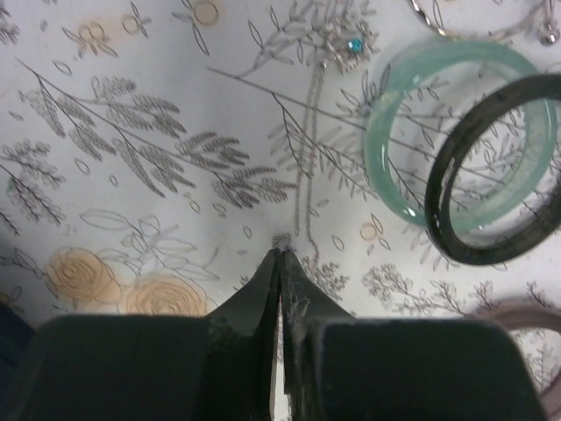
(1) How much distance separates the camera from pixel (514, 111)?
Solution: Looks like 13.7 cm.
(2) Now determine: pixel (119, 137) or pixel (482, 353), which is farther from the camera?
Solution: Pixel (119, 137), by depth.
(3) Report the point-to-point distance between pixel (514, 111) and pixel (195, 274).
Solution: approx 15.0 cm
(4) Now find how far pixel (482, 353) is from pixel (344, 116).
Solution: Somewhere around 11.5 cm.
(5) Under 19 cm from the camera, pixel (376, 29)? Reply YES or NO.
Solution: YES
